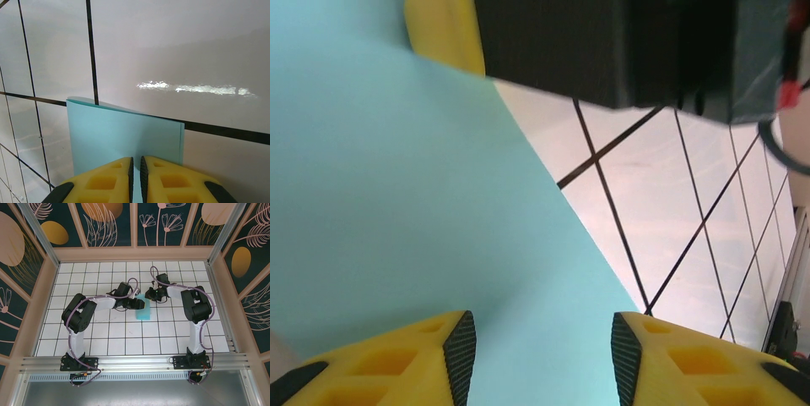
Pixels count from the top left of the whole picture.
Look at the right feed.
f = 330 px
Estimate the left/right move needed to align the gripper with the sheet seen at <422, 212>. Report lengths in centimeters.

left by 3.9 centimeters

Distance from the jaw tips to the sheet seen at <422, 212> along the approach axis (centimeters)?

roughly 2.7 centimeters

